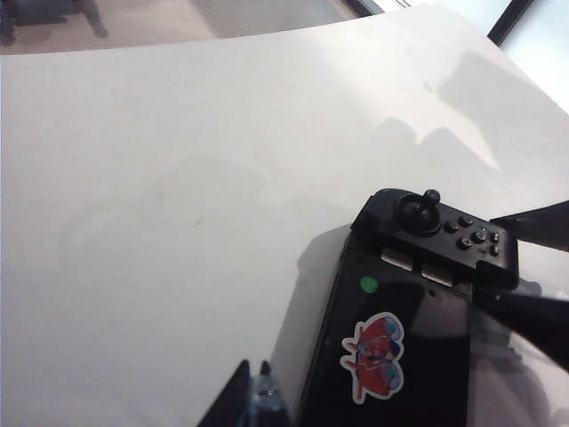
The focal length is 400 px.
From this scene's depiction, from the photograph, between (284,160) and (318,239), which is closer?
(318,239)

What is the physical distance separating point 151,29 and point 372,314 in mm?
1537

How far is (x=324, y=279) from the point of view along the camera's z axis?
0.259m

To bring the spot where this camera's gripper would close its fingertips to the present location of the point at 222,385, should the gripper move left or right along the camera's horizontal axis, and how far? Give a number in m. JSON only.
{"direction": "left", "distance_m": 0.027}

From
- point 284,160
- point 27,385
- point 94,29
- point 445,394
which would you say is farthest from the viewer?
point 94,29

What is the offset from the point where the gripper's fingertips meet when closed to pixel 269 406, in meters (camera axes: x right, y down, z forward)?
(0.005, 0.000, -0.014)

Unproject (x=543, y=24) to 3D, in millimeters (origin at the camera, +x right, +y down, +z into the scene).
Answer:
(767, -580, 1229)

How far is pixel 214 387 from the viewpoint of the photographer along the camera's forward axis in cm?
20.9

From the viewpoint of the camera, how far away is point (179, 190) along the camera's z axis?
267mm

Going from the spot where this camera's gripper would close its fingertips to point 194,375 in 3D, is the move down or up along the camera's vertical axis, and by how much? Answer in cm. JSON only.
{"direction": "down", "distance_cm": 4.5}

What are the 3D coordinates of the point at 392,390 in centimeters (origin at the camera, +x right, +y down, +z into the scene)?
(5.0, 8.8, 20.2)

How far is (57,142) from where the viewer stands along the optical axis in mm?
263

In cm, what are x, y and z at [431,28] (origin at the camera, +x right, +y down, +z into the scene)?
(16.5, -22.1, 48.1)

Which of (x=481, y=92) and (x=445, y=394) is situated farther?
(x=481, y=92)

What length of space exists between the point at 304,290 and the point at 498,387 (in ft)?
0.440

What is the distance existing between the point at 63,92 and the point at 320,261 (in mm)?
216

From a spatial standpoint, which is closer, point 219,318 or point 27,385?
point 27,385

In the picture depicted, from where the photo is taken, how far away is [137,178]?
264 mm

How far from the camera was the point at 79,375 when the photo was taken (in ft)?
0.643

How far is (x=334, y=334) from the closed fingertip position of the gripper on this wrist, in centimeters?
12.4

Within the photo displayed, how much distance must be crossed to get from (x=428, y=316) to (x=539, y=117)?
321 millimetres

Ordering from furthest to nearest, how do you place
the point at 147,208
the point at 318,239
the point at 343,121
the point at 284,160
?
the point at 343,121 > the point at 284,160 > the point at 318,239 > the point at 147,208

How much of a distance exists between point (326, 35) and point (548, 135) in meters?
0.253

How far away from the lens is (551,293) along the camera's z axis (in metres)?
0.306

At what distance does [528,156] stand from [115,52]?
38.3 cm

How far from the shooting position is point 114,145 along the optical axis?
0.896 feet

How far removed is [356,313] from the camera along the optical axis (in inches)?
8.71
